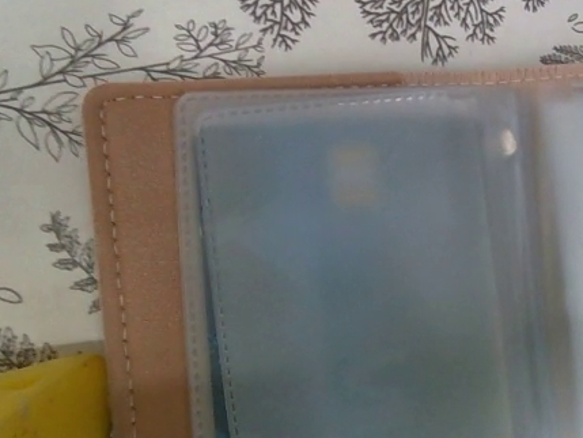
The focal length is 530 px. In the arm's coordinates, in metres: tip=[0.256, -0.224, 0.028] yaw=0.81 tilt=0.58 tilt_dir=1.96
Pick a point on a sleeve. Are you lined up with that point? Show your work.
Sleeve: at (348, 318)
Going straight down, the gripper lands at: (360, 360)
Offset right in the picture ≈ -0.002 m
Offset up in the picture ≈ 0.008 m
Picture right, in the arm's axes = (cos(yaw), sin(yaw)) = (cos(0.81), sin(0.81)) = (0.689, 0.724)
Picture up, in the arm's axes = (-sin(yaw), cos(yaw)) = (-0.724, 0.689)
Move = offset right × picture right + offset up × picture up = -0.002 × (0.689, 0.724) + 0.008 × (-0.724, 0.689) = (-0.007, 0.004) m
New position = tip + move = (0.256, -0.224) + (-0.007, 0.004) = (0.249, -0.220) m
Distance to move = √((-0.007)² + 0.004²) = 0.008 m
Lined up (within 0.02 m)? 0.008 < 0.02, so yes
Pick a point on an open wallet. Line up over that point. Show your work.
Open wallet: at (469, 305)
Going straight down, the gripper lands at: (360, 360)
Offset right in the picture ≈ 0.024 m
Offset up in the picture ≈ 0.009 m
Picture right, in the arm's axes = (cos(yaw), sin(yaw)) = (cos(0.81), sin(0.81)) = (0.689, 0.724)
Picture up, in the arm's axes = (-sin(yaw), cos(yaw)) = (-0.724, 0.689)
Move = offset right × picture right + offset up × picture up = 0.024 × (0.689, 0.724) + 0.009 × (-0.724, 0.689) = (0.010, 0.024) m
New position = tip + move = (0.256, -0.224) + (0.010, 0.024) = (0.266, -0.200) m
Distance to move = √(0.010² + 0.024²) = 0.026 m
Lined up before the move (within 0.02 m)? 0.026 ≥ 0.02, so no
